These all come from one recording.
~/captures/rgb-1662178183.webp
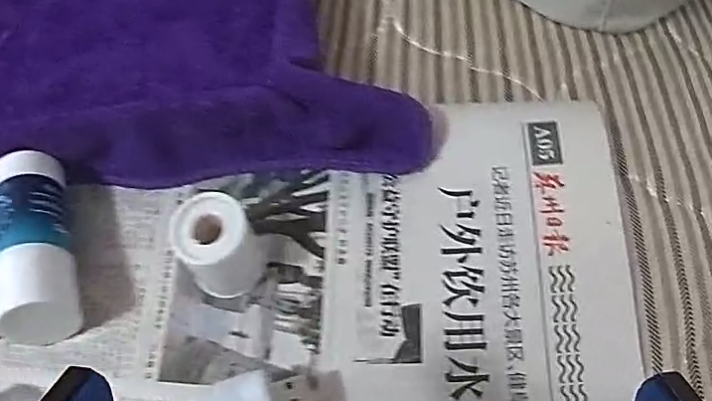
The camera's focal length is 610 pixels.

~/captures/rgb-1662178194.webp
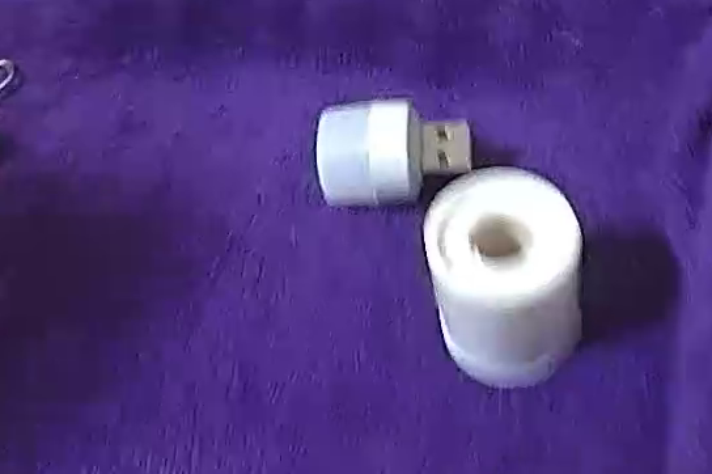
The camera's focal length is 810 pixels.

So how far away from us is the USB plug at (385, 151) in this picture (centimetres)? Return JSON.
{"result_cm": 17.4}
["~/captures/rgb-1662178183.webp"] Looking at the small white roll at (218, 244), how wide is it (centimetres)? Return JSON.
{"result_cm": 2.7}
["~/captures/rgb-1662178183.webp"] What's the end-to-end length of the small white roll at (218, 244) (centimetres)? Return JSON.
{"result_cm": 4.3}
